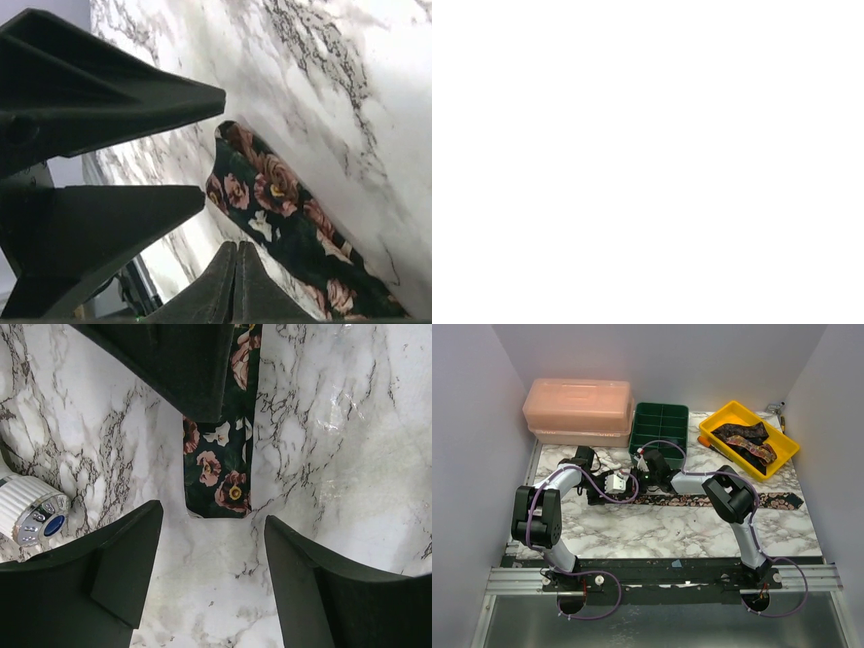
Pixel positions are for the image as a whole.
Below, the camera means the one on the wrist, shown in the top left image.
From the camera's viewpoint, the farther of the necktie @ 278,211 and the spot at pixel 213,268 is the necktie @ 278,211.
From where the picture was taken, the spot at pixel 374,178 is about 0.131 meters away.
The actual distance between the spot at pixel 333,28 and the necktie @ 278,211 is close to 0.069 meters.
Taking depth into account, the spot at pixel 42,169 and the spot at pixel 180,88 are 0.096 meters apart.
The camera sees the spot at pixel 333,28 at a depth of 0.138 meters.
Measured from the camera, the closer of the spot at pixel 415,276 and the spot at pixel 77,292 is the spot at pixel 415,276.
